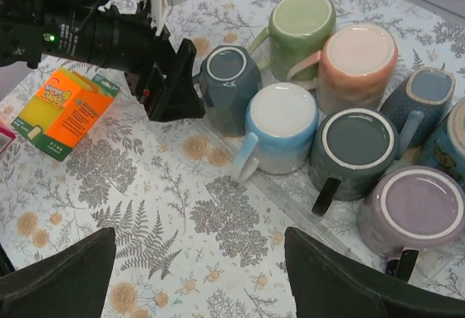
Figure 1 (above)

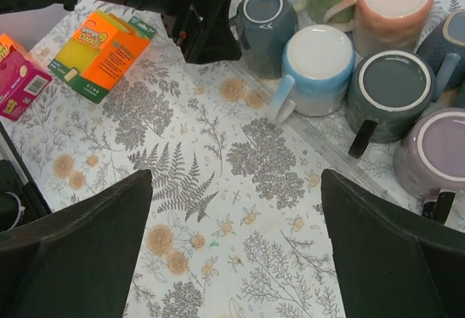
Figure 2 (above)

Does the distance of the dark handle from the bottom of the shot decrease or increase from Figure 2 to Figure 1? Decrease
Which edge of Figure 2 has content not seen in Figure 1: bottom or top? Bottom
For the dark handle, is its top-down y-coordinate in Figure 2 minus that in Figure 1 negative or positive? Negative
